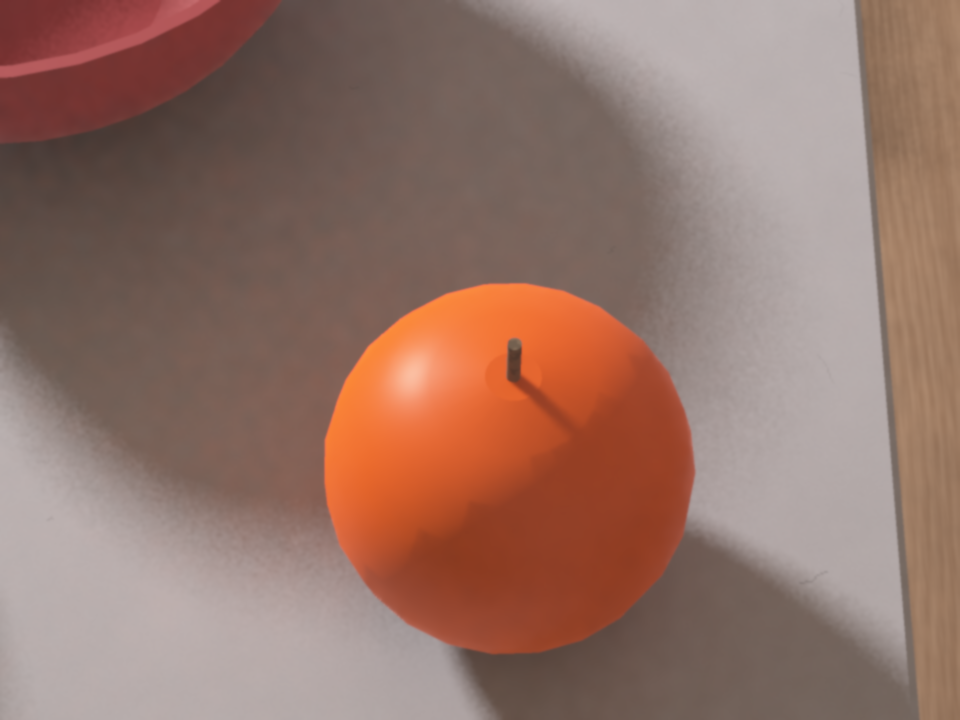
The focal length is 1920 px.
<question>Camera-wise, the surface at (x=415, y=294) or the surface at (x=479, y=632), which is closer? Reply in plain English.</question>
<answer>The surface at (x=479, y=632), it seems.</answer>
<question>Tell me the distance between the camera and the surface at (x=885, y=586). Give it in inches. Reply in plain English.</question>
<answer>14.8 in.</answer>
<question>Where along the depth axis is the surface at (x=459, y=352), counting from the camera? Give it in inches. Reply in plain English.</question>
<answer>The surface at (x=459, y=352) sits about 13.1 in away.</answer>
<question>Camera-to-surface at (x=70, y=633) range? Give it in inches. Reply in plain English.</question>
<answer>Maybe 14.5 in.</answer>
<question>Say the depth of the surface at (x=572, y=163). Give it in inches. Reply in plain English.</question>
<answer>It's roughly 17.1 in from the lens.</answer>
